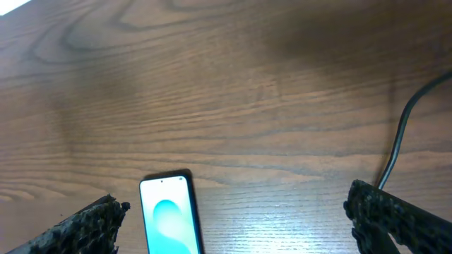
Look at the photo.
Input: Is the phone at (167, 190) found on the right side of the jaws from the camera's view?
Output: No.
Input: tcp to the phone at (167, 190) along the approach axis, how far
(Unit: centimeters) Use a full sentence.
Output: Depth-wise, along the approach, the phone at (167, 190) lies in front of the fingers by 15.3 cm.
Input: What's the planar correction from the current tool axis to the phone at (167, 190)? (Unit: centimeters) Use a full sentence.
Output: The alignment correction needed for the phone at (167, 190) in the tool frame is 7.1 cm to the left and 11.9 cm down.
